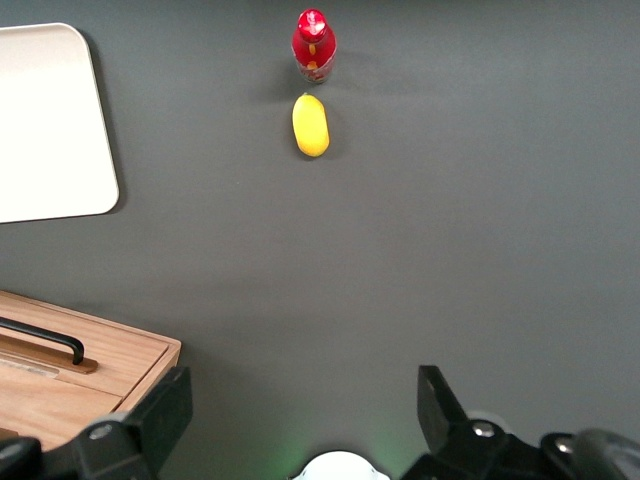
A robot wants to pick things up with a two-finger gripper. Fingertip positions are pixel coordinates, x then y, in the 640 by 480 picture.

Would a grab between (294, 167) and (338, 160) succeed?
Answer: No

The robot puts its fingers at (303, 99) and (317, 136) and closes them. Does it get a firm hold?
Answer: No

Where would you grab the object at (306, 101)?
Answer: [[288, 130], [333, 122]]

